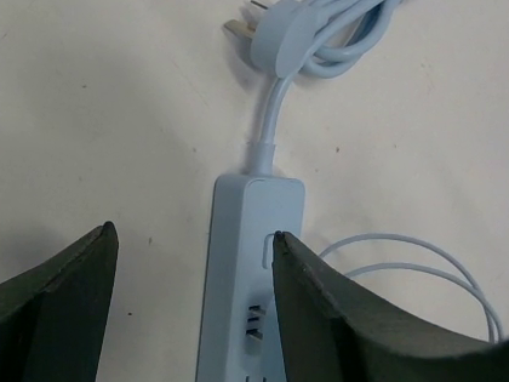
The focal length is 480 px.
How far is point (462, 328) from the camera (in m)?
0.456
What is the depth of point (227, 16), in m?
0.245
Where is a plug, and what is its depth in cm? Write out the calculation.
Location: (282, 34)
Edges: (251, 56), (311, 8)
Span in pixels = √((311 - 251)² + (56 - 8)²) = 77 px
Actual span ≈ 3.7 cm
Distance from the camera = focal length × actual span / span in pixels = 480 × 3.7 / 77 = 23.1 cm
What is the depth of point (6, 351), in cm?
7.1
